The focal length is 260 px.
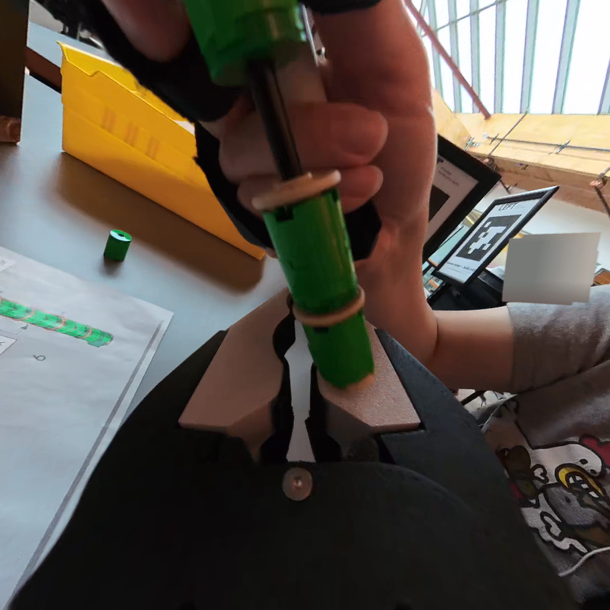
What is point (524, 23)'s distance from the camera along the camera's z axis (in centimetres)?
441.5

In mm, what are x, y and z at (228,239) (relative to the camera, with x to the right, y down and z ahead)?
(-112, -96, 376)

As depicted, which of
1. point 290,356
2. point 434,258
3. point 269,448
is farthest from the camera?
point 434,258

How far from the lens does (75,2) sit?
2.49 m

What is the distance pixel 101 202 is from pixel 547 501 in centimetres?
52.5

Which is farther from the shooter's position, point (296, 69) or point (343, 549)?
point (296, 69)

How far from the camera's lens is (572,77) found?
4.28m

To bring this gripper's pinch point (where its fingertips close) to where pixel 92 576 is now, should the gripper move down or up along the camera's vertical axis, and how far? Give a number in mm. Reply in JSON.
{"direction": "down", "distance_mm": 57}

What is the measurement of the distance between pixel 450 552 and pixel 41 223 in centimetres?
30.8

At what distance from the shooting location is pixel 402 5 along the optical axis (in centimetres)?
7.1

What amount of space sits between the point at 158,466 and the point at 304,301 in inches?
1.93

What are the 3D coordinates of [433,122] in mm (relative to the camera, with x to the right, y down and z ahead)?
(47, -67, 94)

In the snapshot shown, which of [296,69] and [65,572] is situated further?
[296,69]

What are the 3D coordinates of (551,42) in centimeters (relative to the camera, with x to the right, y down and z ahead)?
(411.7, -438.8, 427.1)

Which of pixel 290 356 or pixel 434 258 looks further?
pixel 434 258

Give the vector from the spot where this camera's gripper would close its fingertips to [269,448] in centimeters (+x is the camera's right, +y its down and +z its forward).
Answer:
(-2.4, 11.4, 2.6)

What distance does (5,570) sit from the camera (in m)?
0.09

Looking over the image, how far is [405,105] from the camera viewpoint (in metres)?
0.09

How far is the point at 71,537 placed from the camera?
47mm

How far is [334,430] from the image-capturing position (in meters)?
0.07

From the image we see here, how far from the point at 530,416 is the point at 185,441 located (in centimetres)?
35.2

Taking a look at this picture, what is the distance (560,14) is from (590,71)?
0.98 metres

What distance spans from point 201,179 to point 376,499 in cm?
36.9

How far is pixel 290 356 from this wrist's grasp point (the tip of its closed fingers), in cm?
14.0

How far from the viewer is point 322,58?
0.09m

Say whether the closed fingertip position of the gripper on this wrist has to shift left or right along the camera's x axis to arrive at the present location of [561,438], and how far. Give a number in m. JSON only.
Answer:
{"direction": "right", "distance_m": 0.244}

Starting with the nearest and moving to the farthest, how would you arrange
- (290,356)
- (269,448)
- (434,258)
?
(269,448), (290,356), (434,258)
